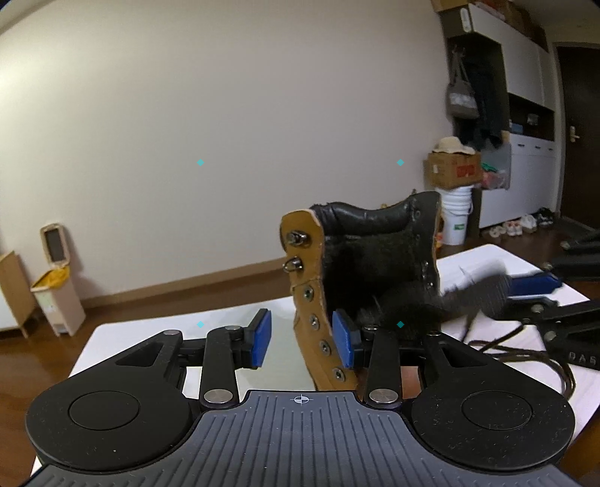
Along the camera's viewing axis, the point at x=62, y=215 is 1.40 m out.
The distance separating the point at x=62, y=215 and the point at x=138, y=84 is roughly 1.00 m.
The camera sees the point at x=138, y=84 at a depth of 1.30 m.
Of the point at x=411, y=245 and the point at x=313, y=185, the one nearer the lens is the point at x=411, y=245.
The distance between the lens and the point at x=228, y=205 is 1.75 m.
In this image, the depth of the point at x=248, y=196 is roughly 1.76 m.
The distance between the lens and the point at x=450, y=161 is 1.77 m.
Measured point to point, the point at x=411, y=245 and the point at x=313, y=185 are 1.67 m apart.
